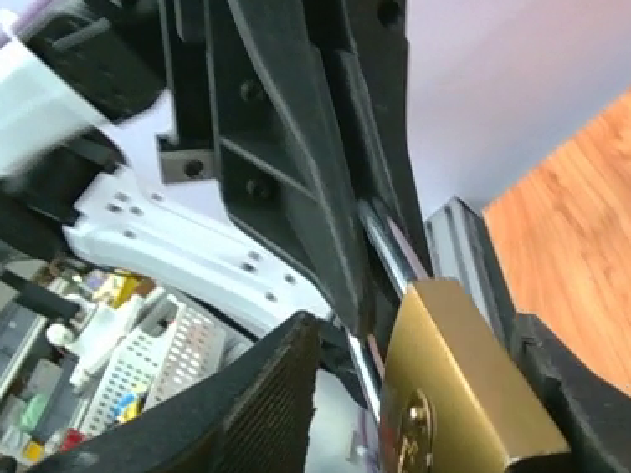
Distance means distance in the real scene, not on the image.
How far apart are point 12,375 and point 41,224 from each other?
4.230m

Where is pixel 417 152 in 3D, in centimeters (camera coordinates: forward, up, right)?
(79.4, 9.3, 11.6)

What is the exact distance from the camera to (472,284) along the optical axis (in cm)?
68.6

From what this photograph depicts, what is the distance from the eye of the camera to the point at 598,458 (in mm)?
71

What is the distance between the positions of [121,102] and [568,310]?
1.221 feet

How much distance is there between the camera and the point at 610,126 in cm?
67.0

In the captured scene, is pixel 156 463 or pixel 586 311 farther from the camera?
pixel 586 311

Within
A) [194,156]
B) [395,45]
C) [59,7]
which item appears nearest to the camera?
[395,45]

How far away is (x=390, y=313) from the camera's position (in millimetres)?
164

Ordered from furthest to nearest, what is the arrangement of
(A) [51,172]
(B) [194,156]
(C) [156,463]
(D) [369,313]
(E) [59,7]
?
(A) [51,172], (E) [59,7], (B) [194,156], (D) [369,313], (C) [156,463]

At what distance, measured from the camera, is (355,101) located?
182mm

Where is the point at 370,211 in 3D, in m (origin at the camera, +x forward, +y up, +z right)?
(0.171, 0.006, 0.014)

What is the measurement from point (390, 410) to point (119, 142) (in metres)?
0.713

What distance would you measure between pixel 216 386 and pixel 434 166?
28.22 inches

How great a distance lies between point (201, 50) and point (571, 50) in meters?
0.602

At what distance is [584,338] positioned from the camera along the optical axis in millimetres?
516

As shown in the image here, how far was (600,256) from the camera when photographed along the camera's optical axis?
1.847 feet

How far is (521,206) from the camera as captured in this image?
2.311 feet

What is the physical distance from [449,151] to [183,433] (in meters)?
0.731

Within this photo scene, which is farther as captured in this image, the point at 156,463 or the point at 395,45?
the point at 395,45

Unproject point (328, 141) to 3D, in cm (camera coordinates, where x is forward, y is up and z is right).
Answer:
(17.5, 2.3, 0.4)

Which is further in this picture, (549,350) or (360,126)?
(360,126)

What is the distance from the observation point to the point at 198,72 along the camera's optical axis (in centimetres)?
22.1
